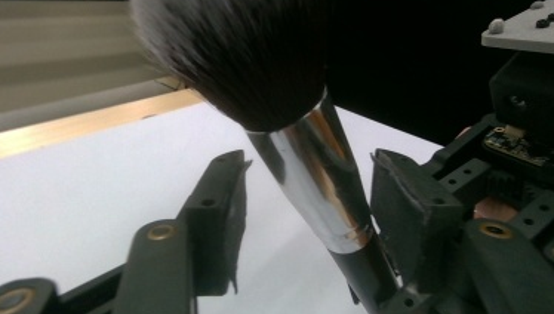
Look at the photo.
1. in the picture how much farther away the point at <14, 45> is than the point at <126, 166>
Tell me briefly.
By about 83.4 cm.
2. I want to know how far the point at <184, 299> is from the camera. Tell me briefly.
Depth: 4.9 cm.
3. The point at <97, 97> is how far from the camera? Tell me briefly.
It's about 150.3 cm away.
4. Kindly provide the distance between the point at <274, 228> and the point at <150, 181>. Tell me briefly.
Straight line: 13.7 cm.
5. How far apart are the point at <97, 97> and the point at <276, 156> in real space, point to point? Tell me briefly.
Around 168.5 cm, point to point.
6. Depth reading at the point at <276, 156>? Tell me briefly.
7.2 cm or so.
